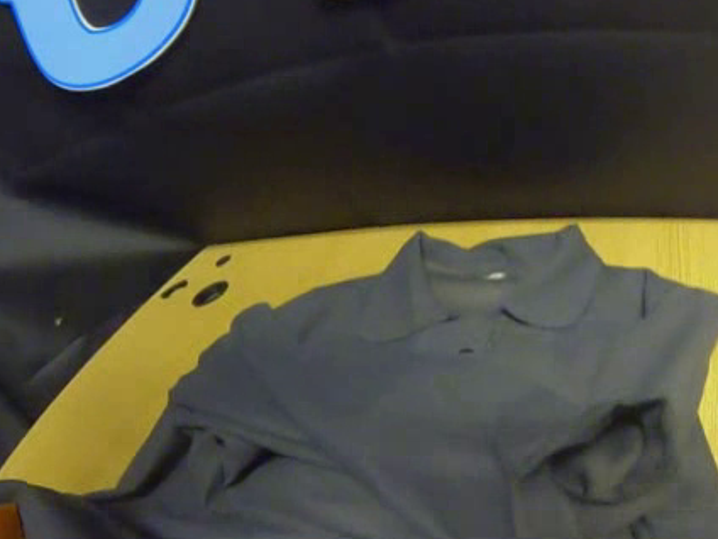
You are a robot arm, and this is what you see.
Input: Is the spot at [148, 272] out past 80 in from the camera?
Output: no
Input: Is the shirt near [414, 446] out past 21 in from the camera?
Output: no
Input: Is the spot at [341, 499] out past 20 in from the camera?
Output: no
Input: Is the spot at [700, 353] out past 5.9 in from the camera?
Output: yes
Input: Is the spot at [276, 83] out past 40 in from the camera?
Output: no
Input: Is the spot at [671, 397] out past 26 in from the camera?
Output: no
